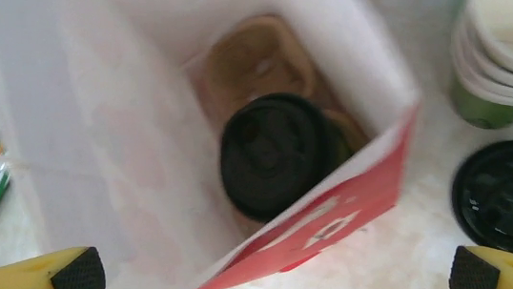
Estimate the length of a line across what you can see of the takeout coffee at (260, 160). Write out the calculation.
Physical size ≈ 8.1 cm
Opposite edges: (225, 189), (321, 111)
Apparent size = √((321 - 225)² + (189 - 111)²) = 124 px
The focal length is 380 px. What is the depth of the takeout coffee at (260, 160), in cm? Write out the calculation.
Distance = focal length × physical size / apparent size = 380 × 8.1 / 124 = 24.8 cm
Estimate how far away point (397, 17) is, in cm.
38.7
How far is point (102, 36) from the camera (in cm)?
24.2
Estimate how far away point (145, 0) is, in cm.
27.8
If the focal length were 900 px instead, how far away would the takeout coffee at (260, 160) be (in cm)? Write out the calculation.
Distance = focal length × physical size / apparent size = 900 × 8.1 / 124 = 58.8 cm
